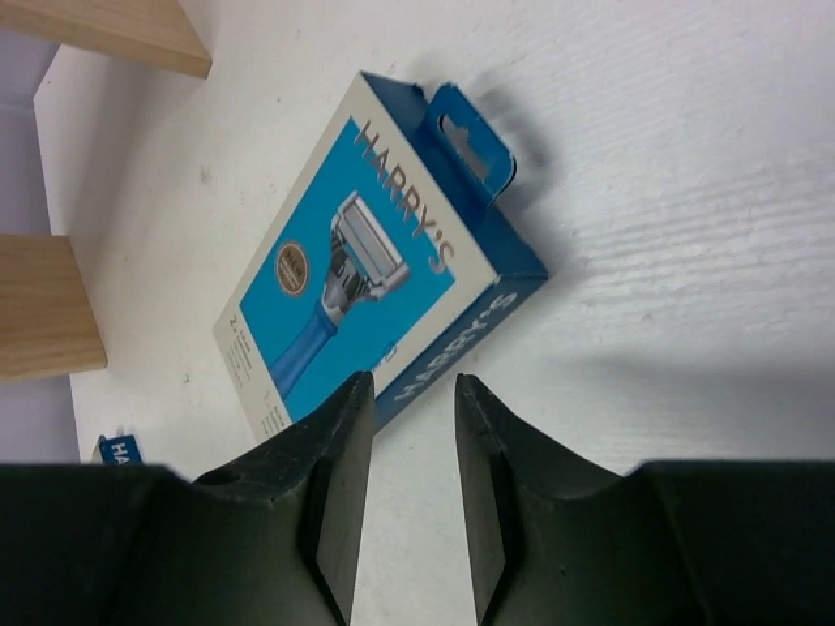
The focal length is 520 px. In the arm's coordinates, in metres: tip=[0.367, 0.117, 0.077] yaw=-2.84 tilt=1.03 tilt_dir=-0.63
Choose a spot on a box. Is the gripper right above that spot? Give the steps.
Box: pixel (386, 266)
Going straight down, the gripper lands at: (538, 346)
Error right in the picture ≈ -0.048 m
Error up in the picture ≈ 0.030 m
Picture right, in the arm's axes = (cos(yaw), sin(yaw)) = (cos(-2.84), sin(-2.84)) = (-0.955, -0.297)
Picture up, in the arm's axes = (-sin(yaw), cos(yaw)) = (0.297, -0.955)
Move = error right · picture right + error up · picture up = -0.048 · (-0.955, -0.297) + 0.030 · (0.297, -0.955) = (0.055, -0.014) m
New position = tip + move = (0.367, 0.117) + (0.055, -0.014) = (0.422, 0.103) m
Distance to move = √(0.055² + (-0.014)²) = 0.057 m
Lined up (within 0.02 m)? 0.057 ≥ 0.02, so no
